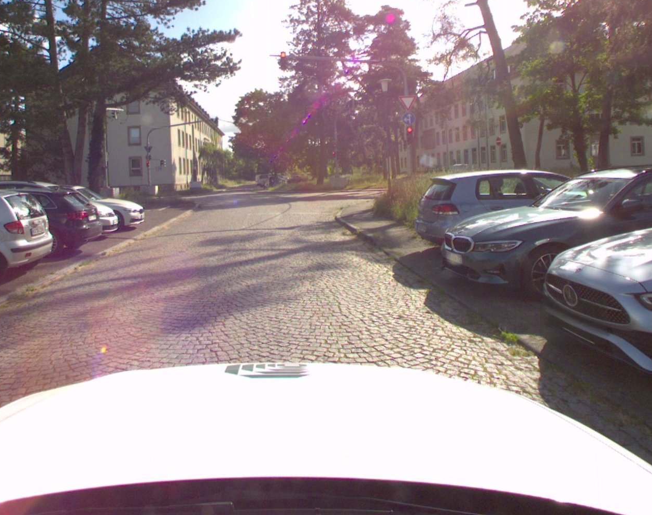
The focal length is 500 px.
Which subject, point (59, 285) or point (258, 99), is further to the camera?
point (258, 99)

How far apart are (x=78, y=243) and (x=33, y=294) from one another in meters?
3.30

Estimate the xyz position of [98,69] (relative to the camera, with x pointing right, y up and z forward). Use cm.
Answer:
(-1142, 916, 2272)

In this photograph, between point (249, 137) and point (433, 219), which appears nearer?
point (433, 219)

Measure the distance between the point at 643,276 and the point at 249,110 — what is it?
64.5m

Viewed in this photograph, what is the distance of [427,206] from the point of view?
9411mm

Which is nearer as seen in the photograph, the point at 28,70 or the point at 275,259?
the point at 275,259

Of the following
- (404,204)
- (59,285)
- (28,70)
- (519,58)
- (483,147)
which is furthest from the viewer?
(483,147)

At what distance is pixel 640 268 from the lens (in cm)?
406

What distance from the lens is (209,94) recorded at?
26376 mm

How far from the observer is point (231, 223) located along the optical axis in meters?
16.4

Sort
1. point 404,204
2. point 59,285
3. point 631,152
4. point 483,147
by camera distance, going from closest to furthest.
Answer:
point 59,285
point 404,204
point 631,152
point 483,147

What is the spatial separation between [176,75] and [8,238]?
18744mm

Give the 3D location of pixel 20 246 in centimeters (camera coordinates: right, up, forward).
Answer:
(-495, 13, 762)

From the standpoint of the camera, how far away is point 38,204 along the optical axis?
27.8 ft

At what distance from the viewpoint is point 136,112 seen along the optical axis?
58.4 metres

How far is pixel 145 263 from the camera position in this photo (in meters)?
9.31

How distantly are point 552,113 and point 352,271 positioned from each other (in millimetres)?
31462

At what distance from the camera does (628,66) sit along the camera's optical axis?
9.84 meters

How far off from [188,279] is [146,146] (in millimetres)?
51041

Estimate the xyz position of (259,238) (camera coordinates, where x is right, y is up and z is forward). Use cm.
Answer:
(-173, 48, 1242)

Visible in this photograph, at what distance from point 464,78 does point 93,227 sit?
24.1 m

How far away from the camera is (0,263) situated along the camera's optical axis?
744 cm
